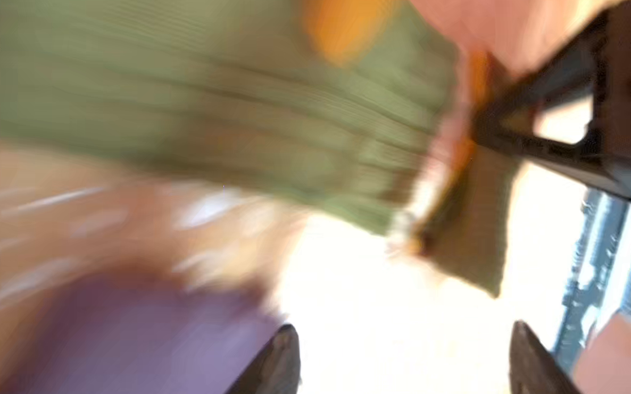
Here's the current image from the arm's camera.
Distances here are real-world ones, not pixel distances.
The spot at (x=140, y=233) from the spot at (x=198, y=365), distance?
approx. 2.0in
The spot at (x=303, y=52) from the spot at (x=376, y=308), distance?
approx. 4.7in
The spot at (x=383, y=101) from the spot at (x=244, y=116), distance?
approx. 2.5in
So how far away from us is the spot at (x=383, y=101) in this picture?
approx. 6.7in
